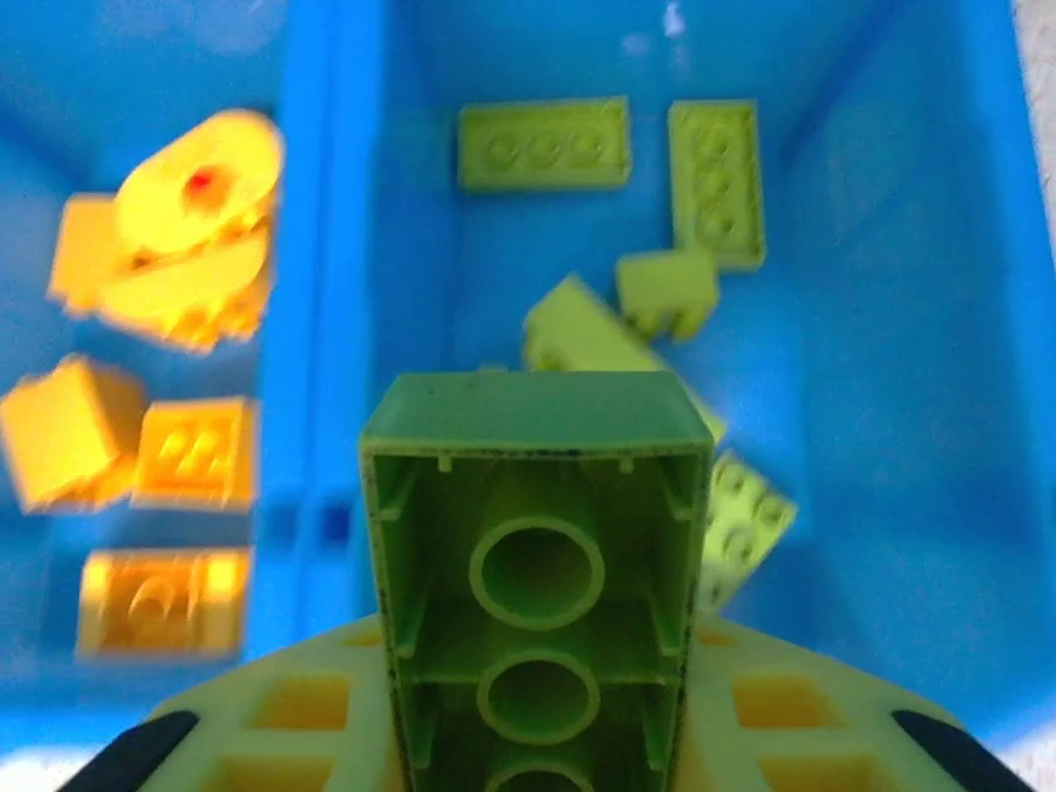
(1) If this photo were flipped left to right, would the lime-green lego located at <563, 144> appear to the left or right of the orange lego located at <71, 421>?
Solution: Left.
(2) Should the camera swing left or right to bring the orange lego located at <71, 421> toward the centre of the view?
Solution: Left.
